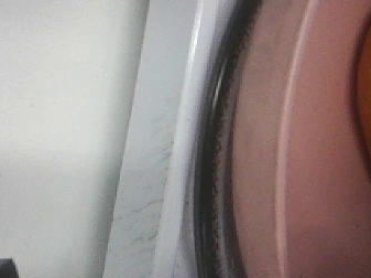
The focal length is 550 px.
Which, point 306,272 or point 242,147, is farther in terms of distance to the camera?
point 306,272

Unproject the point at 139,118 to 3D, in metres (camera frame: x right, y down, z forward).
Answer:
(-0.015, -0.007, 0.178)

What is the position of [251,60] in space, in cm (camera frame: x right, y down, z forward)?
(1.8, -2.1, 14.6)

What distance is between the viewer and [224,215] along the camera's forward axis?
0.165 m

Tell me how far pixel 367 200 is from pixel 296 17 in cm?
10.7

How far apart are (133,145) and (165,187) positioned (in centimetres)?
2.3

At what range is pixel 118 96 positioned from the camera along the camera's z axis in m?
0.197

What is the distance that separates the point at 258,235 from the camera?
0.144 meters

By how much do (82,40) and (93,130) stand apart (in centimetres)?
3.1

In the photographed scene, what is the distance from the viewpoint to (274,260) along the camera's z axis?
0.453 ft

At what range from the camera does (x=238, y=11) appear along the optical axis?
0.543 feet

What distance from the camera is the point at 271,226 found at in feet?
0.446

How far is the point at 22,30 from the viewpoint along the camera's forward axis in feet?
0.570

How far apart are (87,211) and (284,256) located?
0.085 m

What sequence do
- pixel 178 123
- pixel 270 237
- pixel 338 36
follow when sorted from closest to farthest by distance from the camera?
pixel 270 237 < pixel 178 123 < pixel 338 36

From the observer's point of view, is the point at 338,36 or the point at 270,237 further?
the point at 338,36

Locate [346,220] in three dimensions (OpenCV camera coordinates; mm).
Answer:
(61, 31, 208)

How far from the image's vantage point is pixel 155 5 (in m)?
0.178

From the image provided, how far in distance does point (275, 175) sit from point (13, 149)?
0.292ft

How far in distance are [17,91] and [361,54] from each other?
0.384ft

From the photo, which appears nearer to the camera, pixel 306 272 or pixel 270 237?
pixel 270 237

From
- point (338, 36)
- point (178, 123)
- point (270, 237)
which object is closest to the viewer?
point (270, 237)

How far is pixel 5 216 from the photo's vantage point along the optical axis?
0.585 ft
